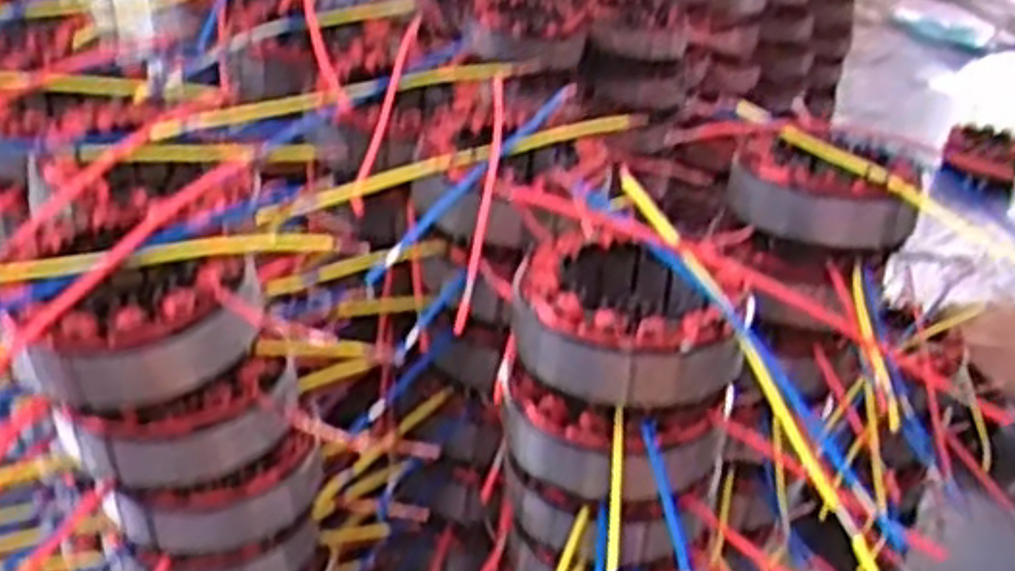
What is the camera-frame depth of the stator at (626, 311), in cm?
44.2
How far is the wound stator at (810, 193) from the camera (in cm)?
55.9
